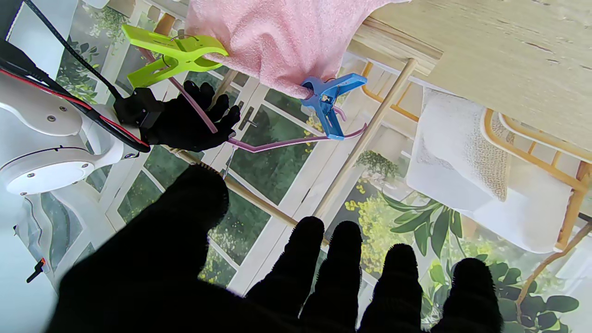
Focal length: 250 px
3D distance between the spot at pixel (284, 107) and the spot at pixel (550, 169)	58.0 cm.
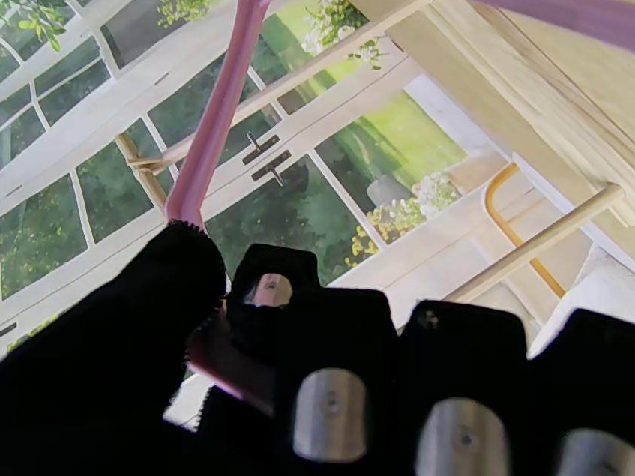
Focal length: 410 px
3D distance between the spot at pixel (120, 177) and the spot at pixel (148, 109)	14.0 cm.
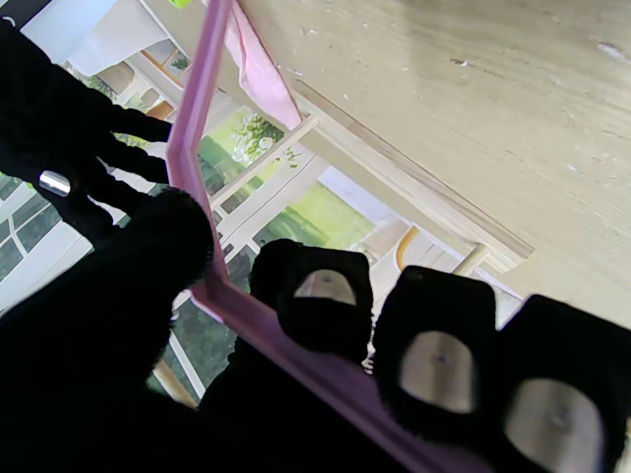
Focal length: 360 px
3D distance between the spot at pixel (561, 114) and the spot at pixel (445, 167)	12.2 cm.
